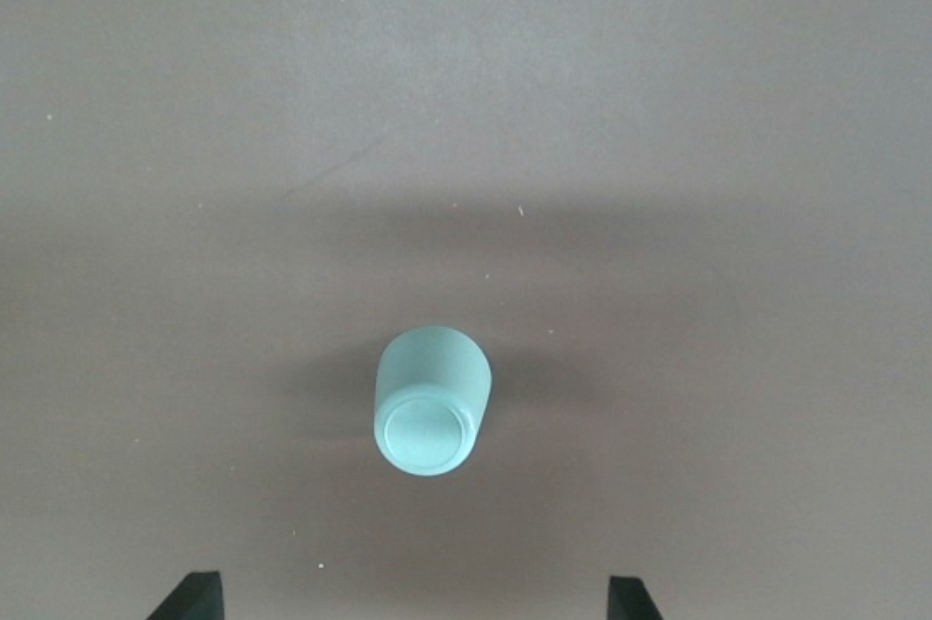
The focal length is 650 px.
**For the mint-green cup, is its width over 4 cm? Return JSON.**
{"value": true}

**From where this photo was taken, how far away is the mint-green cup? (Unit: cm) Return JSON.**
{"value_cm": 37}

